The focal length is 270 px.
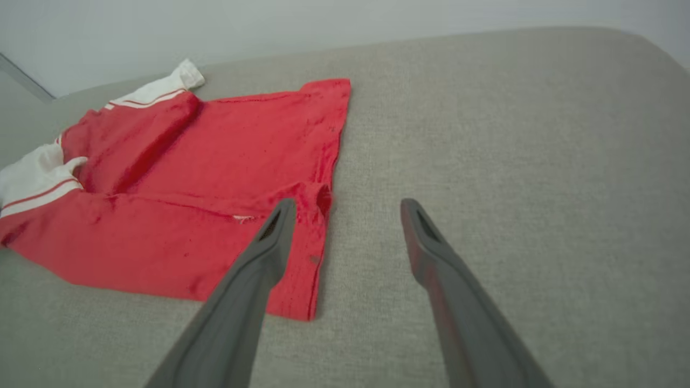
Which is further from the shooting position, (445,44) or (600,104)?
(445,44)

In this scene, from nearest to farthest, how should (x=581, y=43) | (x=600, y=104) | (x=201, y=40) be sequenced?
(x=600, y=104)
(x=581, y=43)
(x=201, y=40)

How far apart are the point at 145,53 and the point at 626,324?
906 mm

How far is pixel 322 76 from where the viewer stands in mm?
335

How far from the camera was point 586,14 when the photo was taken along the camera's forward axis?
43.8 centimetres

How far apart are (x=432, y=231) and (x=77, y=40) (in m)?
0.955

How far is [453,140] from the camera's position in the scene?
233 mm

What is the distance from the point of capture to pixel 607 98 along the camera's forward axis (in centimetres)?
23.6

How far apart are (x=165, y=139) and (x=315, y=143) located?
7.01 inches

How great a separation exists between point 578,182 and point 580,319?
101 mm

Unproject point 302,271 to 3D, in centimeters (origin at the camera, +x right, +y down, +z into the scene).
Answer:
(-2.9, 5.6, 18.3)

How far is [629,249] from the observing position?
163 millimetres

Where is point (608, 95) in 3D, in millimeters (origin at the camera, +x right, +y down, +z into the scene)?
(252, -91, 238)

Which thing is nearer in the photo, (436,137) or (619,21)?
(436,137)

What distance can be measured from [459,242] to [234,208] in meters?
0.181

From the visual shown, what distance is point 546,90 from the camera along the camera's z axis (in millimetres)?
252

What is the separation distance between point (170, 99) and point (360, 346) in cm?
34.4

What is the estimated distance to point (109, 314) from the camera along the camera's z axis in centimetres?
20.5

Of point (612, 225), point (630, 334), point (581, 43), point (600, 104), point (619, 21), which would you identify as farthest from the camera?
point (619, 21)

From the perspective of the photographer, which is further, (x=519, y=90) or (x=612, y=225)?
(x=519, y=90)

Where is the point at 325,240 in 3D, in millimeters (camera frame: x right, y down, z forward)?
(-14, 38, 201)

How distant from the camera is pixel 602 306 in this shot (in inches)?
5.91

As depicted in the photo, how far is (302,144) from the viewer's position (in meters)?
0.258
